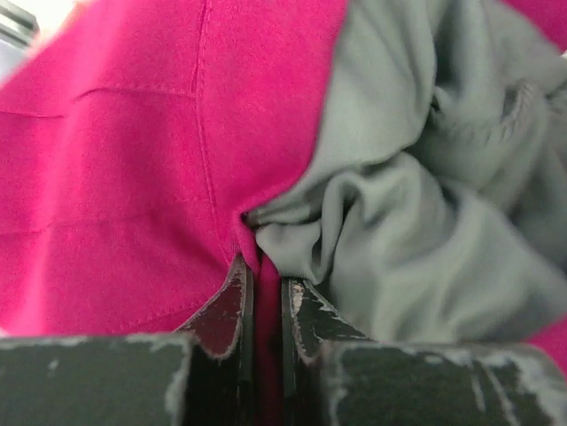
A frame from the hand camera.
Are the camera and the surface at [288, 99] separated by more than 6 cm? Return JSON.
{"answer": true}

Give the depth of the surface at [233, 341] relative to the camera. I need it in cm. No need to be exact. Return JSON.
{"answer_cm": 7}

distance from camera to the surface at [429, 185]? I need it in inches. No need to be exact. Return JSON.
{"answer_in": 5}

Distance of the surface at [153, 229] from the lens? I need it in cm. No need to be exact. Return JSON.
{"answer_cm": 15}

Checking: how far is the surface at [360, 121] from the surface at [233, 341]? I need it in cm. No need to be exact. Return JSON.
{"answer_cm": 8}

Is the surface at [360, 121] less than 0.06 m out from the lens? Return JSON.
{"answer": false}

